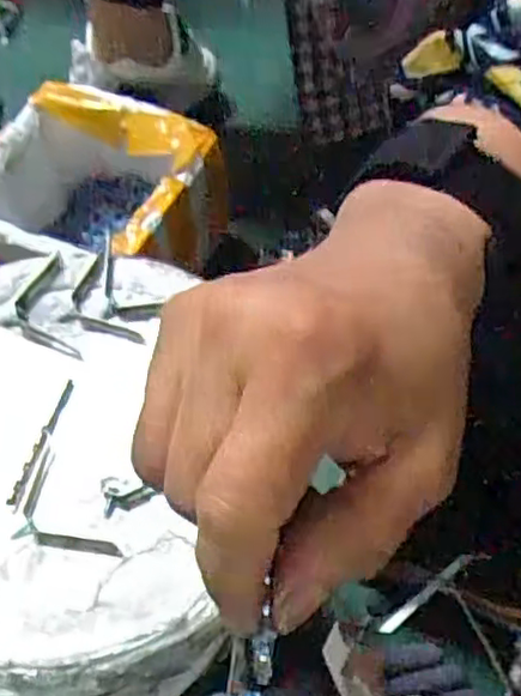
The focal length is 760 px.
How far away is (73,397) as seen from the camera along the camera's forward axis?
0.43 m

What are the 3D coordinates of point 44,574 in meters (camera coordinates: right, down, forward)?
(-0.109, 0.115, 0.374)

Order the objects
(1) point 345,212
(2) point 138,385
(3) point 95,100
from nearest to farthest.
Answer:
1. (1) point 345,212
2. (2) point 138,385
3. (3) point 95,100

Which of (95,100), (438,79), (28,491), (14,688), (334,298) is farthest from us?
(95,100)

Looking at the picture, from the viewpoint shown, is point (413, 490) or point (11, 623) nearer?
point (413, 490)

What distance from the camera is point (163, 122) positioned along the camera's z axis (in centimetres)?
72.9

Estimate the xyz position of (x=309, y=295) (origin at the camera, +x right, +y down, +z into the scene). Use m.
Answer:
(0.011, -0.012, 0.176)

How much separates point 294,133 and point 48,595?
0.71 meters

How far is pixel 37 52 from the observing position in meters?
1.11

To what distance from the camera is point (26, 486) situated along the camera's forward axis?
39.6 centimetres

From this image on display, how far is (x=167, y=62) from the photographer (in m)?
0.85

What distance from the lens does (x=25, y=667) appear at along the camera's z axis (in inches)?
13.42

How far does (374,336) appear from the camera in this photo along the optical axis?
0.17m

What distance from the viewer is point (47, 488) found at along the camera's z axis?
395 mm

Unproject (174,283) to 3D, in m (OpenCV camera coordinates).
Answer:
(-0.054, -0.040, 0.473)

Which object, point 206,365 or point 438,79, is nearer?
point 206,365

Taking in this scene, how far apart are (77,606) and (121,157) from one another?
512mm

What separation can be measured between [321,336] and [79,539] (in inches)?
10.18

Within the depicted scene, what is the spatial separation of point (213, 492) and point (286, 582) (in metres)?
0.04

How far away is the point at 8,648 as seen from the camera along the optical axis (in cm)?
34.8

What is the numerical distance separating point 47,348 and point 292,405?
0.32m

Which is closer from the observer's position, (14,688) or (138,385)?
(14,688)

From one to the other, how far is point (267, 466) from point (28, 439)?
281 mm
